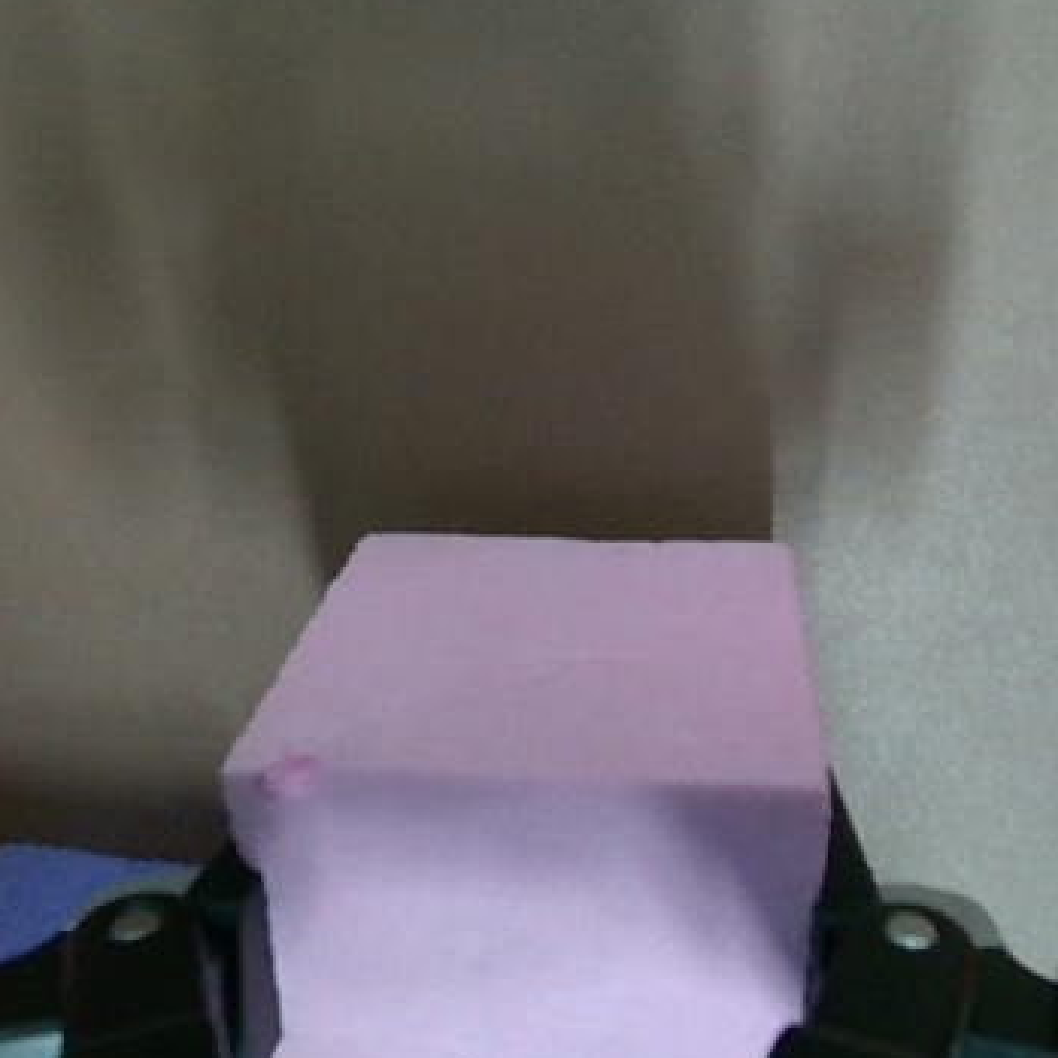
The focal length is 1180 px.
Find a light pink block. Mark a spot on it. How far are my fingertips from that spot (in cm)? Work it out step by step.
Where the fingertips would meet: pixel (560, 854), depth: about 16.4 cm
Light pink block: pixel (525, 774), depth: about 11.6 cm
Ahead = object depth - fingertip depth = 11.6 - 16.4 = -4.8 cm
Right of the fingertips: about 0.0 cm
Down from the fingertips: about -2.6 cm
Distance = sqrt(ahead^2 + right^2 + down^2) = sqrt((-4.8)^2 + 0.0^2 + (-2.6)^2) = 5.5 cm
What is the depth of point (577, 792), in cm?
11.5
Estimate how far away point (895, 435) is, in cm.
17.5
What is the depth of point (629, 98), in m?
0.162
